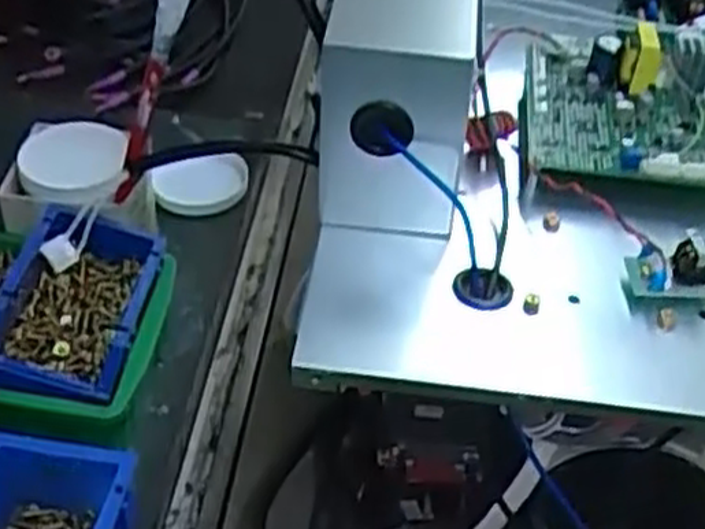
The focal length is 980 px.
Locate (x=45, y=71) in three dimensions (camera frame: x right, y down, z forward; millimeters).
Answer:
(-365, -229, 1186)

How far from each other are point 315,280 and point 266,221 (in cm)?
52.9

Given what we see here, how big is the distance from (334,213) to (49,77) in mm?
781

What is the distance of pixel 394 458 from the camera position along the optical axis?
62.9 cm

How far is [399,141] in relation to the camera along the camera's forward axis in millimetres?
489

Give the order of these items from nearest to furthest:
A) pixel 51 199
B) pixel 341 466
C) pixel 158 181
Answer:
1. pixel 341 466
2. pixel 51 199
3. pixel 158 181

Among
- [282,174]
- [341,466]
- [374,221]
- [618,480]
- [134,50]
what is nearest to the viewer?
[374,221]

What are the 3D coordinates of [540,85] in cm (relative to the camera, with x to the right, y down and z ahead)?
(11.6, -11.1, 60.5)

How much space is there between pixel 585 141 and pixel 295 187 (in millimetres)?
552

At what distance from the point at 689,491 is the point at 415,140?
37.3 cm

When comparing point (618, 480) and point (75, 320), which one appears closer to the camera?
point (618, 480)

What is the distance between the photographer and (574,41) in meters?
0.65

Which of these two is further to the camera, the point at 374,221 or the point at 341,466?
the point at 341,466

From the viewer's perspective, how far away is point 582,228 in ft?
1.76

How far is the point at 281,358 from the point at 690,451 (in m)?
0.38

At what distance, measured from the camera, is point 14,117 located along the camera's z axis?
104.4cm

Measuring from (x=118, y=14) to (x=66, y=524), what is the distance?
2.428 feet

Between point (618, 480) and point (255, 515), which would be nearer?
point (618, 480)

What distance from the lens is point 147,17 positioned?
4.024ft

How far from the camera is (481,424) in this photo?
2.247 feet

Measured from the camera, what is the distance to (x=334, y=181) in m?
0.51

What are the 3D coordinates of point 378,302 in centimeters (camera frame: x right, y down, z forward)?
(1.5, 2.1, 55.0)

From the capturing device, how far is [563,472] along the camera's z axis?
672 mm
